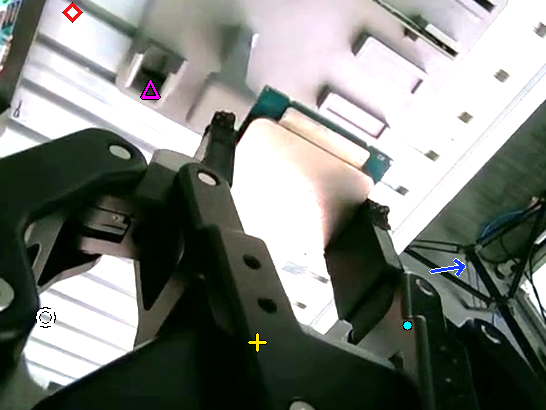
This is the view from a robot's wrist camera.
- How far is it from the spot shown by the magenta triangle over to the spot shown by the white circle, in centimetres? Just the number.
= 30.6
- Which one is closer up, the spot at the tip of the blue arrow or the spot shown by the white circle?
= spot shown by the white circle
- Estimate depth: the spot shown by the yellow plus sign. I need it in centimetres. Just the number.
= 6.9
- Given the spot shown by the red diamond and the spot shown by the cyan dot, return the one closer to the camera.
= spot shown by the cyan dot
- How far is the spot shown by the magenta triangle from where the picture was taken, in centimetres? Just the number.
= 34.6
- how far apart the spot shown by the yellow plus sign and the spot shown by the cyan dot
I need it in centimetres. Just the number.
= 4.5
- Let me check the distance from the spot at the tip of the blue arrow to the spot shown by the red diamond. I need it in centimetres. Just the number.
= 132.8
